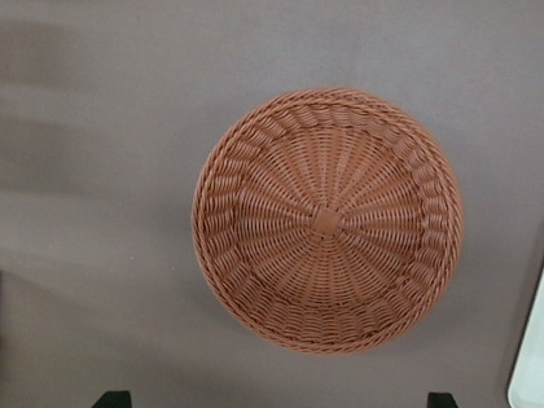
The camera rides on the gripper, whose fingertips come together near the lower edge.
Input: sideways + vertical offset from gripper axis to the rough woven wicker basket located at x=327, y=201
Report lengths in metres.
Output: It needs 0.022 m to the right and 0.027 m up.
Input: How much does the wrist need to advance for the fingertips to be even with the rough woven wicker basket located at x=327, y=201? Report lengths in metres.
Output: Roughly 0.422 m ahead of the tips.
